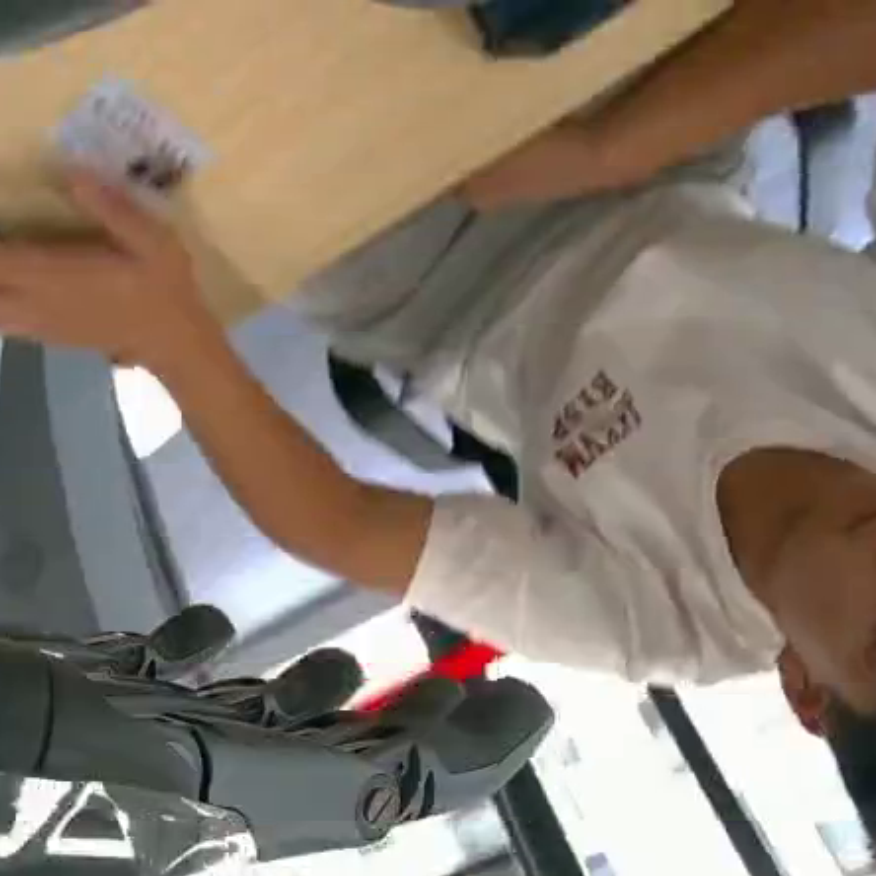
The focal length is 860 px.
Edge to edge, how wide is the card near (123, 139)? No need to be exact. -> Best guess: 5 cm.
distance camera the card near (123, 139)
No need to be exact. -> Approximately 47 cm.
